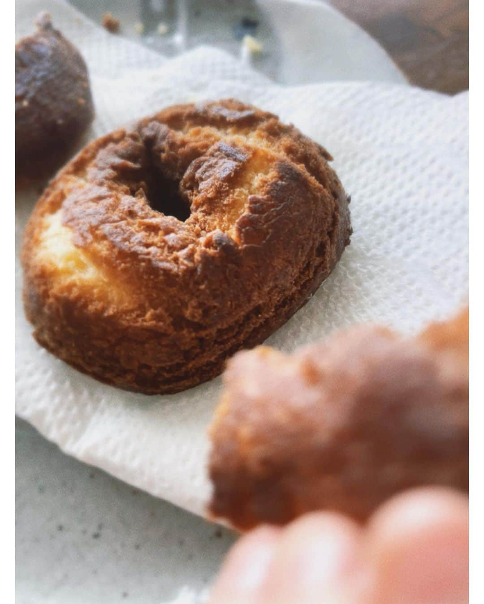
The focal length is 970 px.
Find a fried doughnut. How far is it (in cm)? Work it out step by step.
Location: (181, 245)
Edges: (34, 331), (329, 157)
Apparent size = sqrt((329 - 34)^2 + (331 - 157)^2) = 342 px
Physical size ≈ 8.4 cm
Depth = focal length * physical size / apparent size = 970 * 8.4 / 342 = 23.8 cm
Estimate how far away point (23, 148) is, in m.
0.300
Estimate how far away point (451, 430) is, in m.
0.132
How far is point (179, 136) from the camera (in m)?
0.258
